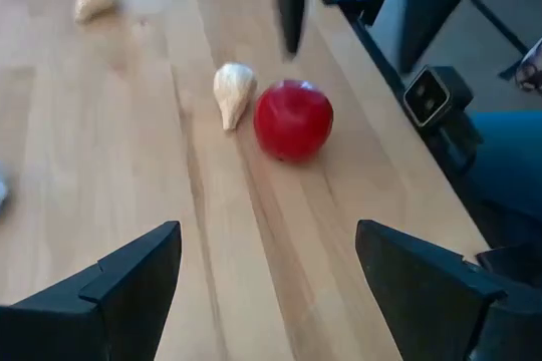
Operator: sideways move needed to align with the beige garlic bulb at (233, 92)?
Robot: Left: 1.6 cm
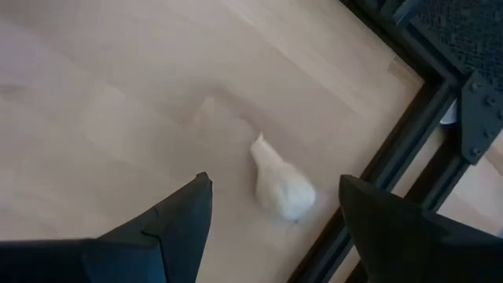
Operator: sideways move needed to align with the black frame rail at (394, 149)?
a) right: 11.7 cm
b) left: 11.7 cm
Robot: a
